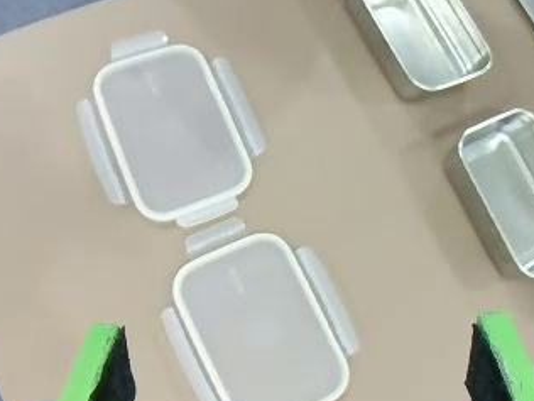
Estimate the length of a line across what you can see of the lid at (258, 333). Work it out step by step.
Real size ≈ 13.2 cm
Opposite edges: (201, 362), (318, 304)
Size in the image = √((318 − 201)² + (362 − 304)²) = 131 px
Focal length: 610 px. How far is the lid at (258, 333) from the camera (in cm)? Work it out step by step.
Distance = focal length × real size ÷ size in the image = 610 × 13.2 ÷ 131 = 61.5 cm
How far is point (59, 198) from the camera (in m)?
0.589
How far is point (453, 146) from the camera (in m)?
0.668
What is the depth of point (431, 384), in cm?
61.8
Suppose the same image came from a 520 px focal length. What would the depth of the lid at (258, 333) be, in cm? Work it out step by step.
Distance = focal length × real size ÷ size in the image = 520 × 13.2 ÷ 131 = 52.4 cm
